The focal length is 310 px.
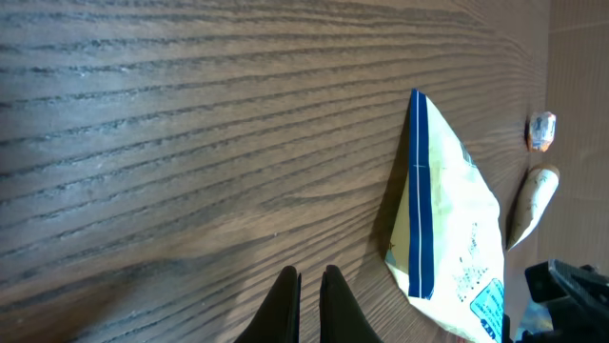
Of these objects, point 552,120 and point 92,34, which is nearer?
point 92,34

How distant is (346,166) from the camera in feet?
0.550

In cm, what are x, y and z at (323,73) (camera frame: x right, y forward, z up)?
(0.9, 14.9, 4.7)

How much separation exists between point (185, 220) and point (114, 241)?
0.070 feet

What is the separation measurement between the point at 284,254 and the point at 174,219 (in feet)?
0.178

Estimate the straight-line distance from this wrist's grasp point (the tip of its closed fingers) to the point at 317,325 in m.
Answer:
0.076

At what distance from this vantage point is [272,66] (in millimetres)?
127

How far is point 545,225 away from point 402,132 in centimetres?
80.1

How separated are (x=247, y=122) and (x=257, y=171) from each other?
20 millimetres

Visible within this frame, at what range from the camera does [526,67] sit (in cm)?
52.5

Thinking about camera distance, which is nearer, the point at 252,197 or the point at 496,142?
the point at 252,197

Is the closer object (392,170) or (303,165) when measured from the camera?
(303,165)

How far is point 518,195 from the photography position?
0.537m

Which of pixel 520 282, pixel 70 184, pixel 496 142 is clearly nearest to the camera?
pixel 70 184

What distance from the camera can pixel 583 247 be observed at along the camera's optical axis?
0.737 m

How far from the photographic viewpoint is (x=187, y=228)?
105 mm

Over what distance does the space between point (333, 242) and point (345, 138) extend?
0.182 ft

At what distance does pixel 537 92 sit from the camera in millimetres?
626

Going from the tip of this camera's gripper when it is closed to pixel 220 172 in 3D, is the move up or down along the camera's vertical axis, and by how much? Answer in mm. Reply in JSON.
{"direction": "up", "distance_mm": 33}

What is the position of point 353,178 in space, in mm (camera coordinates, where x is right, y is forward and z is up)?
(27, 173, -4)

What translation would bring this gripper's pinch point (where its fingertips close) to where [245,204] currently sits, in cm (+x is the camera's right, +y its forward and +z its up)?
(-2.3, 2.6, 2.1)

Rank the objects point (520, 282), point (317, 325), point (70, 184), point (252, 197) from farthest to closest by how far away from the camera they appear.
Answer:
point (520, 282), point (317, 325), point (252, 197), point (70, 184)

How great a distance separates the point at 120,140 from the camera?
0.290ft

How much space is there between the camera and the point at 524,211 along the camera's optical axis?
487mm

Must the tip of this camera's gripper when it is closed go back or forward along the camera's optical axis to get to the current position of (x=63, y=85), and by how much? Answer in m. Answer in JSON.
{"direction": "back", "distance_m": 0.017}

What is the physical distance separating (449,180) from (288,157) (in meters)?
0.120

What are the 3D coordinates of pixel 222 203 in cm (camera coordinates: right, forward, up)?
(-3.1, 11.4, -1.1)
